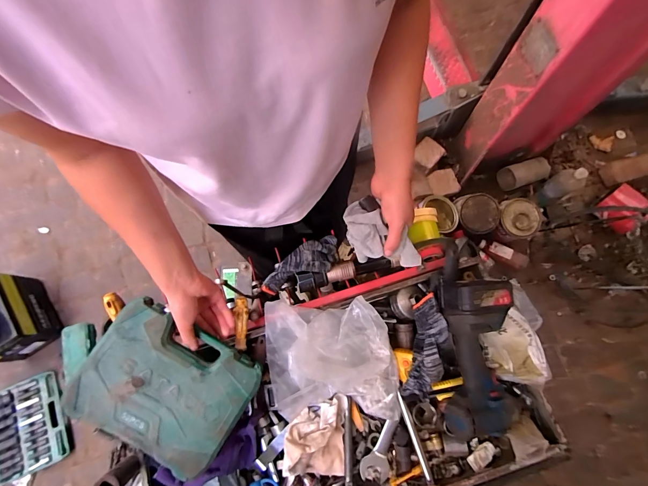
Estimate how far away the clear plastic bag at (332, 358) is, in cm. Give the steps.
Opposite edges: (267, 363), (397, 363)
Physical size ≈ 22.6 cm
Size in pixels = 397 − 267 = 130 px
Focal length ≈ 330 px
Depth = focal length × physical size / size in pixels = 330 × 22.6 / 130 = 57.4 cm
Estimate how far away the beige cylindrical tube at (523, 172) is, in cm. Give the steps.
Opposite edges: (497, 182), (549, 164)
Physical size ≈ 22.7 cm
Size in pixels = √((549 − 497)² + (182 − 164)²) = 55 px
Depth = focal length × physical size / size in pixels = 330 × 22.7 / 55 = 136.2 cm
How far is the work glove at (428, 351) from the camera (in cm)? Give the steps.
Opposite edges: (432, 293), (417, 395)
Physical size ≈ 17.9 cm
Size in pixels = √((432 − 417)² + (395 − 293)²) = 103 px
Depth = focal length × physical size / size in pixels = 330 × 17.9 / 103 = 57.3 cm
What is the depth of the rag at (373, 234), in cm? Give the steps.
Opposite edges: (368, 195), (403, 267)
Physical size ≈ 12.5 cm
Size in pixels = √((403 − 368)² + (267 − 195)²) = 80 px
Depth = focal length × physical size / size in pixels = 330 × 12.5 / 80 = 51.6 cm
